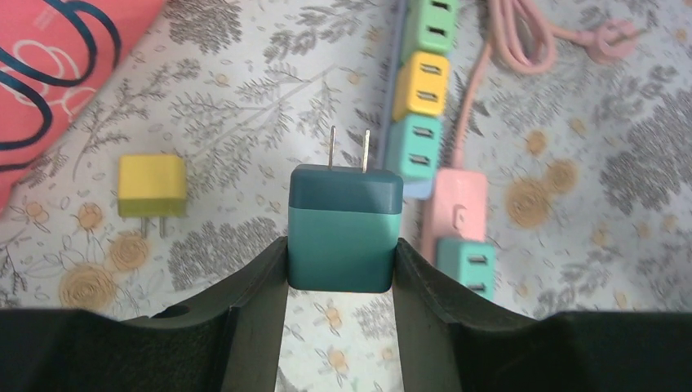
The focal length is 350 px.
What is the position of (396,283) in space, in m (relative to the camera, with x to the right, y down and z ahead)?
(0.017, 0.030, 0.127)

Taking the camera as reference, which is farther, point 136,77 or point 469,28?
point 469,28

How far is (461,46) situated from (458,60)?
0.012 m

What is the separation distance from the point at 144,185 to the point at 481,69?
0.287 metres

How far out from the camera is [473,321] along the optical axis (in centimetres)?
6.6

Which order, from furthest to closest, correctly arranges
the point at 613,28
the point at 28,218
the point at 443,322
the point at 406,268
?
the point at 613,28, the point at 28,218, the point at 406,268, the point at 443,322

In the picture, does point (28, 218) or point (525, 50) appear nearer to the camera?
point (28, 218)

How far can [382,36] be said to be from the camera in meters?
0.300

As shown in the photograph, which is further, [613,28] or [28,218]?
[613,28]

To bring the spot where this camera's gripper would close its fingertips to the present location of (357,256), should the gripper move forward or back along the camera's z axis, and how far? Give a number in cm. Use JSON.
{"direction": "back", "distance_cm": 2.3}

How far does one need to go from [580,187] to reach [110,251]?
1.321 ft

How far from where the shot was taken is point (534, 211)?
1.028 ft

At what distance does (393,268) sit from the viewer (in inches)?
5.19

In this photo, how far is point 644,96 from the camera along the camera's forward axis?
1.090 ft

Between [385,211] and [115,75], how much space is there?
263 millimetres

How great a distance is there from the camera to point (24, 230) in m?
0.258

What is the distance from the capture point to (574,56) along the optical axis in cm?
32.4

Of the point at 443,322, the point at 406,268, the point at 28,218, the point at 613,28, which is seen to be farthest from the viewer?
the point at 613,28

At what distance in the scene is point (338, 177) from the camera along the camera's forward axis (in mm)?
121

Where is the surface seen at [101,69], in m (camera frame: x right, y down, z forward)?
(-0.173, -0.092, 0.244)

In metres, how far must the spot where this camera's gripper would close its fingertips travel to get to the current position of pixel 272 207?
0.146

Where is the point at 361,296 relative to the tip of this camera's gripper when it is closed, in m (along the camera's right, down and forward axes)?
(0.014, 0.061, 0.141)

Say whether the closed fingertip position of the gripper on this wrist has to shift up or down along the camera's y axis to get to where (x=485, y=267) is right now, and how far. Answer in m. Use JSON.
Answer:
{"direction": "down", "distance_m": 0.025}

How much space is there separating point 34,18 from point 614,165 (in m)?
0.455

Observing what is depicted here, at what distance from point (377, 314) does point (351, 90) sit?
189 millimetres

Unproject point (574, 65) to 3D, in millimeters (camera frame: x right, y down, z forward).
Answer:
(212, -125, 323)

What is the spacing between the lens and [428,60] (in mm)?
227
